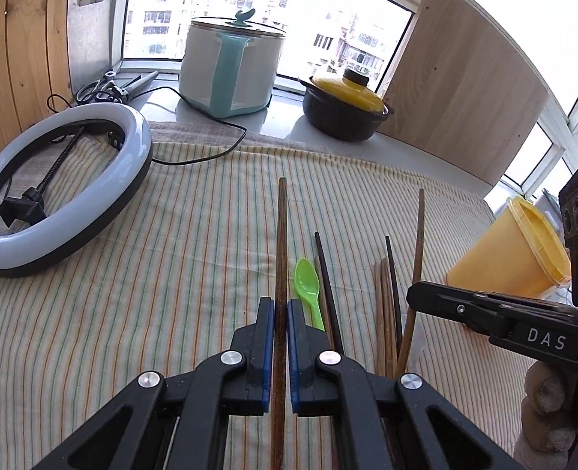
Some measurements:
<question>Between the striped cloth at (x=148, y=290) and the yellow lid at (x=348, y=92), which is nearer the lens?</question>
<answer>Weighing the yellow lid at (x=348, y=92) against the striped cloth at (x=148, y=290) for camera distance, the nearer is the striped cloth.</answer>
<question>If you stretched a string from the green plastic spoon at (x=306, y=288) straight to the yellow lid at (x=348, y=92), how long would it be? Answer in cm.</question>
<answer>As the crow flies, the green plastic spoon at (x=306, y=288) to the yellow lid at (x=348, y=92) is 34.4 centimetres.</answer>
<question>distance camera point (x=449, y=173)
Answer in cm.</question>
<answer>The range from the camera to point (x=449, y=173) is 56.9 centimetres.</answer>
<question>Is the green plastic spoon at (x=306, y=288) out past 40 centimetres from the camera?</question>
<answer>no</answer>
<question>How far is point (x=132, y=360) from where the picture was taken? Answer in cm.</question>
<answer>Looking through the camera, point (x=132, y=360) is about 14.6 centimetres away.</answer>
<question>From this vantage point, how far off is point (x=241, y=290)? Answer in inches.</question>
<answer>From the lens, point (x=241, y=290) is about 8.3 inches away.</answer>
